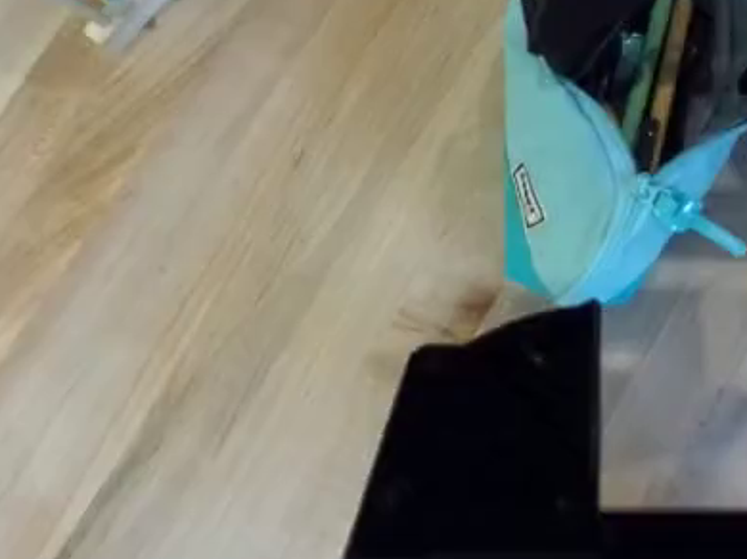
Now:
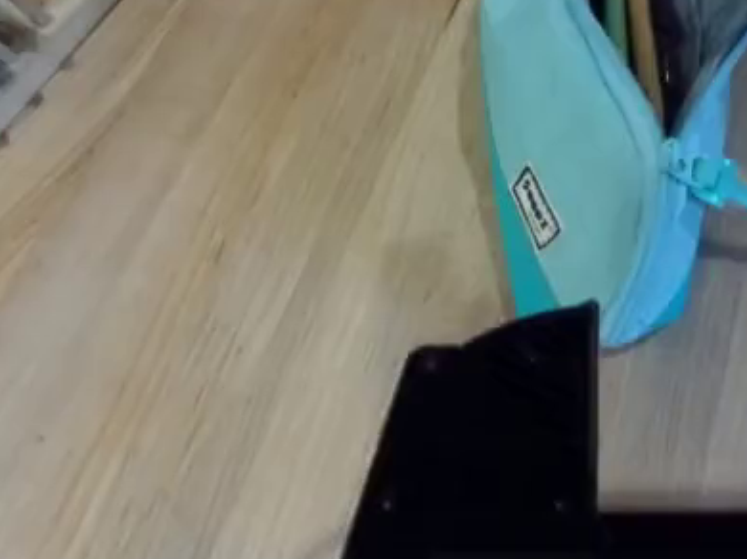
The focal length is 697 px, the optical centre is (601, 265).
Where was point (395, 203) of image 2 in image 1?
[435, 151]
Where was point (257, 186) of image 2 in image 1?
[334, 110]
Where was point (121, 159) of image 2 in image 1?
[236, 62]
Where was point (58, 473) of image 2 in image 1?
[172, 297]
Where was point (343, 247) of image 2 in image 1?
[389, 178]
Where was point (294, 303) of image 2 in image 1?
[346, 214]
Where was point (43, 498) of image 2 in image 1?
[161, 311]
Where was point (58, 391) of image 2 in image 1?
[176, 238]
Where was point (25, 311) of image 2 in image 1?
[159, 171]
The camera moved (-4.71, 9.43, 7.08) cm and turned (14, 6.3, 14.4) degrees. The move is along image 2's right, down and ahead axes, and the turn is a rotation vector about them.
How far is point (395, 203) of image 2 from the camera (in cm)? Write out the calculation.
In image 1: (435, 151)
Lens distortion: small
Without the rotation = (435, 151) rotated by (-14, -6.3, -14.4) degrees = (350, 376)
Parallax in y = 376 - 203 = 173 px
Pixels from centre = 376 - 265 = 111 px
Depth = (focal length · move down - pixels from centre · move ahead) / parallax = (697 · 9.43 - 111 · 7.08) / 173 = (6572.71 - 785.88) / 173 = 5786.83 / 173 = 33.4 cm
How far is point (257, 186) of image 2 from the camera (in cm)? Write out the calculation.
In image 1: (334, 110)
Lens distortion: small
Without the rotation = (334, 110) rotated by (-14, -6.3, -14.4) degrees = (236, 361)
Parallax in y = 361 - 186 = 175 px
Pixels from centre = 361 - 265 = 96 px
Depth = (focal length · move down - pixels from centre · move ahead) / parallax = (697 · 9.43 - 96 · 7.08) / 175 = (6572.71 - 679.68) / 175 = 5893.03 / 175 = 33.7 cm
